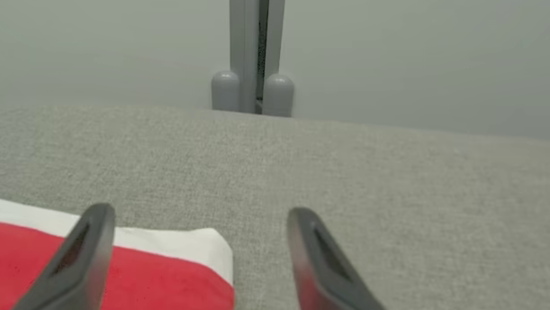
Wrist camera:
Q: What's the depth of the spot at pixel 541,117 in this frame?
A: I'd say 57.1cm.
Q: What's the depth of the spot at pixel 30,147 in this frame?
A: I'd say 26.0cm.
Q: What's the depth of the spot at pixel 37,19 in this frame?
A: I'd say 54.9cm.
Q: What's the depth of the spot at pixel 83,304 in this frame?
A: I'd say 7.4cm.
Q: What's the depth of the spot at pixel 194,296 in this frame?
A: I'd say 14.6cm.
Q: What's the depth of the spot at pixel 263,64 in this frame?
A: I'd say 58.4cm.
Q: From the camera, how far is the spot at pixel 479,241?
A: Around 22.3cm.
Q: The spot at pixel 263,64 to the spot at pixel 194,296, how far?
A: I get 46.8cm.
